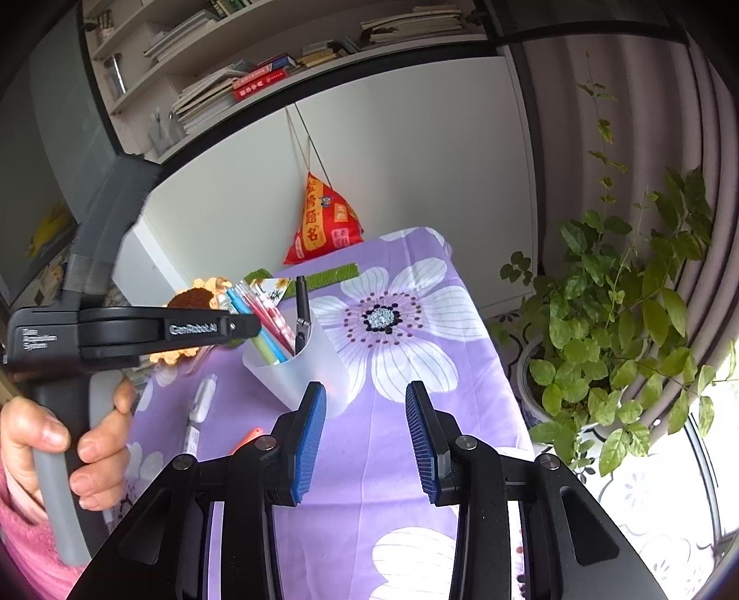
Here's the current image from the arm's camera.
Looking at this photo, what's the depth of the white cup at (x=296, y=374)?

8.6 in

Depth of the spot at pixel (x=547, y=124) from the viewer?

20.0 in

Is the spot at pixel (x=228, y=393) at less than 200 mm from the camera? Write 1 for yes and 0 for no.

0

